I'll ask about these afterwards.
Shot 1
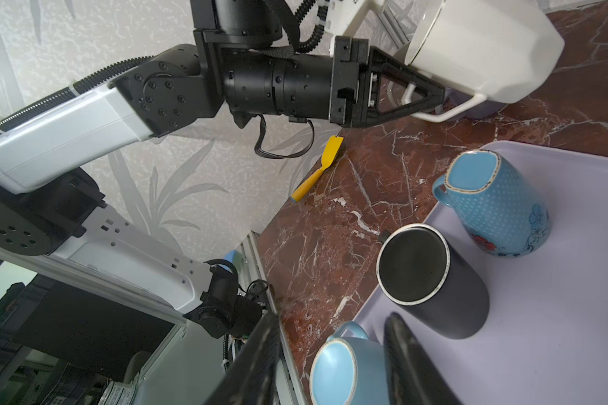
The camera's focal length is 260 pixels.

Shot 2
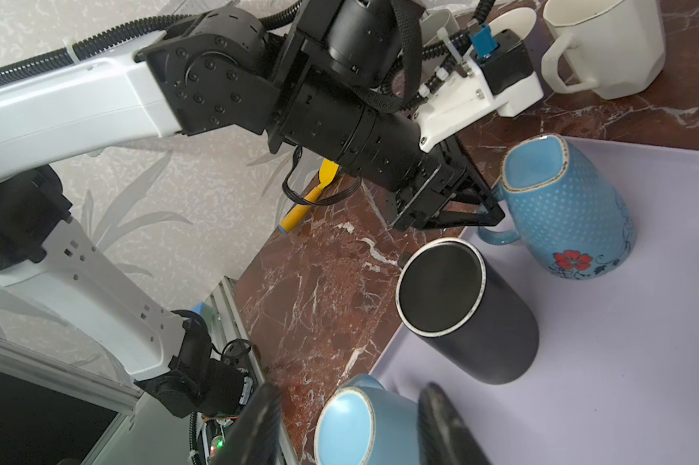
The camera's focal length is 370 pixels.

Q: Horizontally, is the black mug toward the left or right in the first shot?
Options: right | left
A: right
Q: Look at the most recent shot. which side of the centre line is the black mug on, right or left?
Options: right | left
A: right
